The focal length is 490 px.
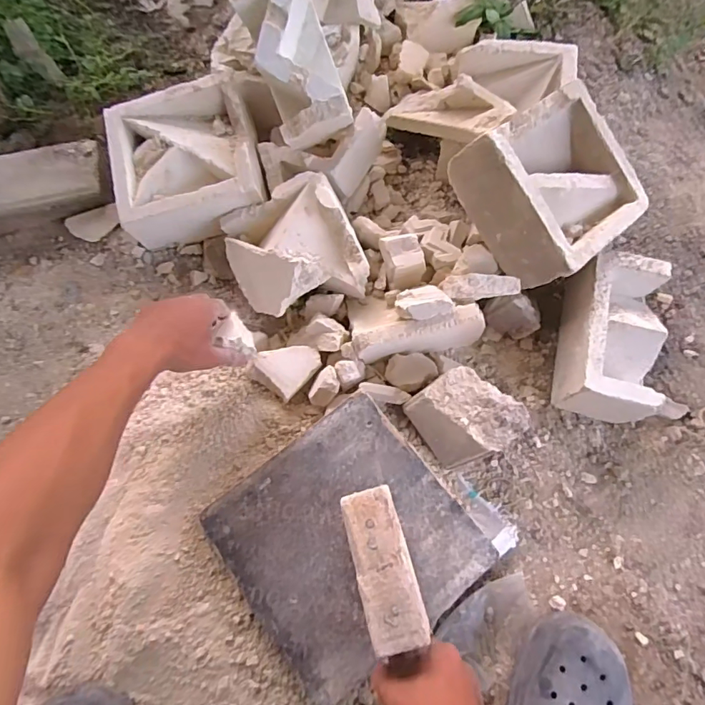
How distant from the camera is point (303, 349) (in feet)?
2.137

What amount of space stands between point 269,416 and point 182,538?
0.170m

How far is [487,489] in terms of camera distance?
63.3 centimetres

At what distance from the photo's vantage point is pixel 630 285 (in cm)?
68.0

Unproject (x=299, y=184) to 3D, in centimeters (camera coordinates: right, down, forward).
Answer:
(-7.2, -23.1, 67.0)

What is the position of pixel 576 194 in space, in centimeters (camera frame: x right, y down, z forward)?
(28.4, -20.0, 62.0)

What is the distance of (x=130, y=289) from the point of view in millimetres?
730

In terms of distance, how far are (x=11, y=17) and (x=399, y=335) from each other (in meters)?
0.796

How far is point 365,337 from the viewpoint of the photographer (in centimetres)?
62.1

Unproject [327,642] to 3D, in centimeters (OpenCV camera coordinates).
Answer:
(-2.6, 30.3, 51.4)

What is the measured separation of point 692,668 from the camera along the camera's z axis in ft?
1.811

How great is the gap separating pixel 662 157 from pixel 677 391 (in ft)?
1.271

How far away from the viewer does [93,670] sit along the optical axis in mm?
502

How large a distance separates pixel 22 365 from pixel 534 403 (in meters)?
0.721

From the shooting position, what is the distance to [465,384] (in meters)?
0.597

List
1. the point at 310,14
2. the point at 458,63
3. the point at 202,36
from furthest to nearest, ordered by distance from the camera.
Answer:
the point at 202,36 > the point at 458,63 > the point at 310,14

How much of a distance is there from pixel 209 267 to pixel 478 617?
594 mm

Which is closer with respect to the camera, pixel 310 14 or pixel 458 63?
pixel 310 14

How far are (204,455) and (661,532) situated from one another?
569mm

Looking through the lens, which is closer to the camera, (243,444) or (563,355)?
(243,444)

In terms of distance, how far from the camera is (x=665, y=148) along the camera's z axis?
2.581 feet

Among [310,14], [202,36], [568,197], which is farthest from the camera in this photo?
[202,36]

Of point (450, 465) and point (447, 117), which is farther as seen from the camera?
point (447, 117)
